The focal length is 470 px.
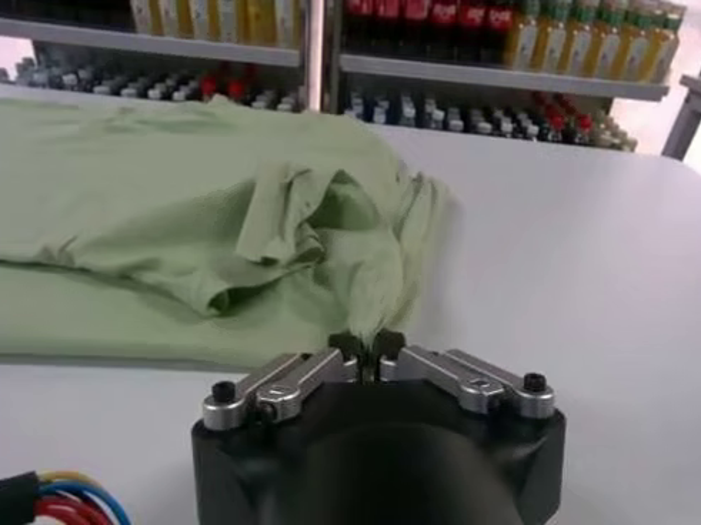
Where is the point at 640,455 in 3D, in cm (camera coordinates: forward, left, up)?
(18.2, -11.9, -7.9)

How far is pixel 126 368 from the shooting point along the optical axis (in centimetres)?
21.9

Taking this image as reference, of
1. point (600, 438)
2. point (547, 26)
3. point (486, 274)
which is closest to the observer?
point (600, 438)

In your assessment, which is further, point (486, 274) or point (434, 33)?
point (434, 33)

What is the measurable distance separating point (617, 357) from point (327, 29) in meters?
1.07

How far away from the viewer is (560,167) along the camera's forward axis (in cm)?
45.0

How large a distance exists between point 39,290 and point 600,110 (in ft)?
5.19

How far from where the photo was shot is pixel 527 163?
45.7 cm

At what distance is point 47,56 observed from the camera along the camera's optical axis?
1.47m

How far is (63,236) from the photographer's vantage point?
28.1cm

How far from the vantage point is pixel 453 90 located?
143.7 cm

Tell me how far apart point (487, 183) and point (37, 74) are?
1350mm

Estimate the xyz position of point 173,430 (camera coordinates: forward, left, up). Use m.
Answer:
(0.197, 0.073, -0.069)

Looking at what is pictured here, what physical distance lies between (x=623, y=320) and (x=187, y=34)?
1.28 meters

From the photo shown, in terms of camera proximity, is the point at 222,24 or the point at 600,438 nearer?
the point at 600,438

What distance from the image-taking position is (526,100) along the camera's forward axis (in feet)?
4.65

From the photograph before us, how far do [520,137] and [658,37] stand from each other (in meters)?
0.40

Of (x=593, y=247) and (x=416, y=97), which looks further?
(x=416, y=97)

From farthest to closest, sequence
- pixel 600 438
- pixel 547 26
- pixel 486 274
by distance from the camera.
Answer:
1. pixel 547 26
2. pixel 486 274
3. pixel 600 438

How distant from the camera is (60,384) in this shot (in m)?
0.21

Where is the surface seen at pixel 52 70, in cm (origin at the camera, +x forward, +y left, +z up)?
(132.0, 81.0, 52.2)

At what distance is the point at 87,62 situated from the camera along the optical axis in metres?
1.43

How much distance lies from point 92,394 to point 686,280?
0.35 m
